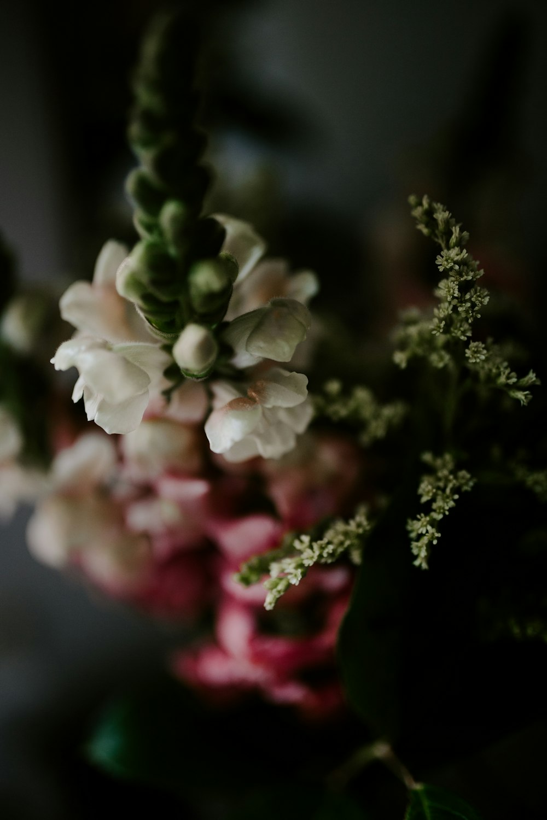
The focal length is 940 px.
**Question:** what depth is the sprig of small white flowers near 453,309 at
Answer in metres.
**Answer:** 0.205 meters

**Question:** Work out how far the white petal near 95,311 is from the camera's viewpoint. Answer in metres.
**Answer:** 0.221 meters

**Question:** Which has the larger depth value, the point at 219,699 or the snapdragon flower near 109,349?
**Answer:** the point at 219,699

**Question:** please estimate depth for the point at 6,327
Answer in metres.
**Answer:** 0.270 meters

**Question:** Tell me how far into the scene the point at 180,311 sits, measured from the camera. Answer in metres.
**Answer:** 0.208 meters

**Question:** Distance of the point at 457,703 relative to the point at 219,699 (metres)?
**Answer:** 0.090 meters

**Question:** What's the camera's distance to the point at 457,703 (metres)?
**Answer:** 0.236 meters

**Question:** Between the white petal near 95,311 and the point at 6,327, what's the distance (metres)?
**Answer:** 0.060 meters

